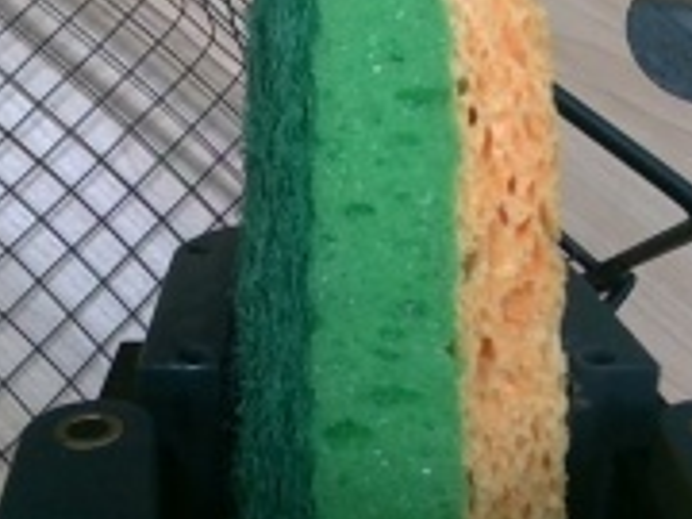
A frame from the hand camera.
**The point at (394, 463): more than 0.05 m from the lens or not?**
yes

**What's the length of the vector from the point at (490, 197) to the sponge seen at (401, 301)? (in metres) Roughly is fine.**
0.01 m

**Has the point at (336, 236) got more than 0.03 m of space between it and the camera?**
yes

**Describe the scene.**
A layered sponge, dark green, bright green and orange, is held upright between the dark jaws of a gripper. Behind it on the left is a black wire mesh, and a pale wood-look surface shows on the right. Part of a dark, rounded object is visible in the top right corner.

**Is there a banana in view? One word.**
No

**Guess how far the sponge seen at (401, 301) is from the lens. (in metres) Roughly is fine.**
0.07 m

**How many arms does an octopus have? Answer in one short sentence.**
An octopus has eight arms.

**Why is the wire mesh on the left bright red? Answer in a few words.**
It isn't red; it's black.

